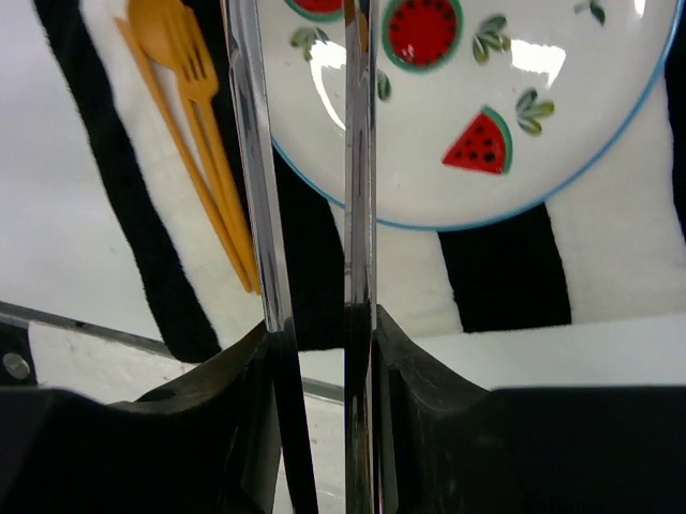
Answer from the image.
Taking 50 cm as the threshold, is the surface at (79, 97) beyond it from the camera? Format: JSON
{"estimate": false}
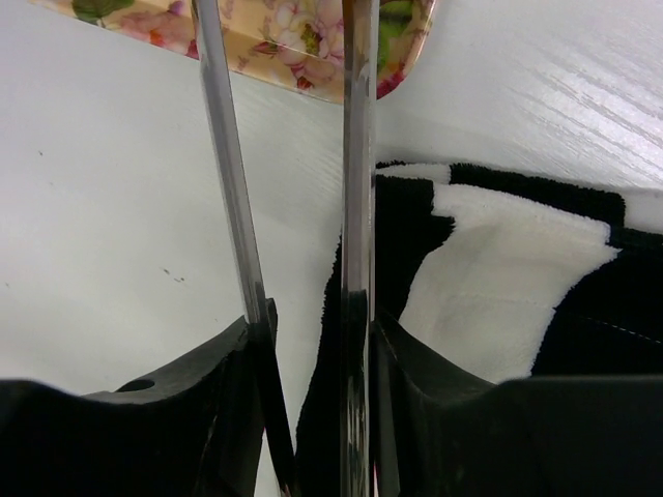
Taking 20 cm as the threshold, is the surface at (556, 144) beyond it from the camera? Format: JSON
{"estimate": false}
